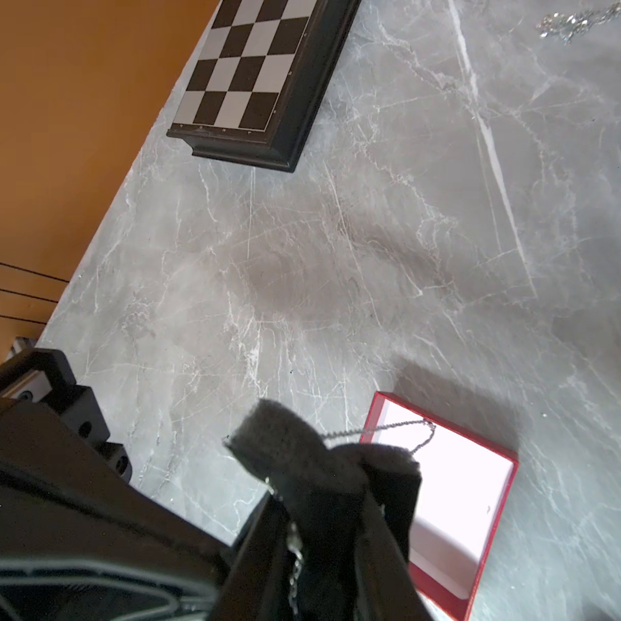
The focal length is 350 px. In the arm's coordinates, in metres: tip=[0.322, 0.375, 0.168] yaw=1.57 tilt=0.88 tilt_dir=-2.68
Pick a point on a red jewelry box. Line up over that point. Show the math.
Red jewelry box: pixel (466, 469)
Where the gripper would land: (432, 454)
Gap right in the image ≈ 0.019 m
Gap up in the image ≈ -0.007 m
Image right, in the arm's axes = (cos(yaw), sin(yaw)) = (cos(1.57), sin(1.57)) = (0.001, 1.000)
Image up, in the arm's axes = (-sin(yaw), cos(yaw)) = (-1.000, 0.001)
Move = gap right × image right + gap up × image up = 0.019 × (0.001, 1.000) + (-0.007) × (-1.000, 0.001) = (0.007, 0.019) m
Goal = tip + move = (0.322, 0.375) + (0.007, 0.019) = (0.329, 0.394) m
Length of the move = √(0.007² + 0.019²) = 0.02025 m
Lined up before moving (within 0.02 m)? 0.02025 ≥ 0.02, so no
